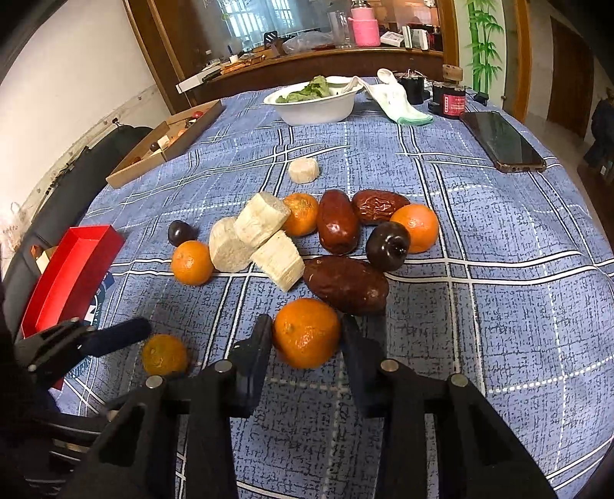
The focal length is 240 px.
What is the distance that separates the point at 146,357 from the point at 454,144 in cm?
36.7

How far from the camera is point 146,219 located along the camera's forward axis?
0.861 feet

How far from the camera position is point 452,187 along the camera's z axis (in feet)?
0.54

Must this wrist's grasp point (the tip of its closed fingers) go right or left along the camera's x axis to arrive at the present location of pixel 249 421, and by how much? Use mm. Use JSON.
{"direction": "left", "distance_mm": 33}

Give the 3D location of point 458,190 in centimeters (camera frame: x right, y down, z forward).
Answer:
(12.5, -5.6, 16.0)

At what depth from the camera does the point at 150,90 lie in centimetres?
102.4

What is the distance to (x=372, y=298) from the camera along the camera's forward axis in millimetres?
115

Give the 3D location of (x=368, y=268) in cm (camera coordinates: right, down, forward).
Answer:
(3.3, 0.5, 12.3)

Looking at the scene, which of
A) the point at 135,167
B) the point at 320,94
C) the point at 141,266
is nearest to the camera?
the point at 141,266

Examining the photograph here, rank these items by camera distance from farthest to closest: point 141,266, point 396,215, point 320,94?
point 320,94 > point 141,266 > point 396,215

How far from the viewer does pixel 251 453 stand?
0.09 metres

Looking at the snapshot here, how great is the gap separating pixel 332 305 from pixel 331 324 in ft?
0.06

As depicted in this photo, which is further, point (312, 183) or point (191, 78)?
point (191, 78)

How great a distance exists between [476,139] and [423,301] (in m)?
0.26

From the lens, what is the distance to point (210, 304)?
0.16 m

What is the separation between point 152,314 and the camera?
0.542 ft

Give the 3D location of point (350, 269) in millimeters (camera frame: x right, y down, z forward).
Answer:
(23, 6, 123)

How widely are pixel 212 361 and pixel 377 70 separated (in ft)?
2.63

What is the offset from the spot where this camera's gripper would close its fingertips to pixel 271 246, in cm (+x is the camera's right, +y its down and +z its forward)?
(-2.2, -4.4, 1.2)

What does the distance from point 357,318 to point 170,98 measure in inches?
62.19

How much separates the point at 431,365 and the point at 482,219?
4.78 inches

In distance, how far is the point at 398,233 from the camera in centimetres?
12.0

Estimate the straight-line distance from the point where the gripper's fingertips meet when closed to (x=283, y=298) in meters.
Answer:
0.03

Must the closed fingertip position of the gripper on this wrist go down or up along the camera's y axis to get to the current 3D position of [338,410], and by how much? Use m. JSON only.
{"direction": "down", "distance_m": 0.041}

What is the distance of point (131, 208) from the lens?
303 mm

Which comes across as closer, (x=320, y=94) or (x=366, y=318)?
(x=366, y=318)
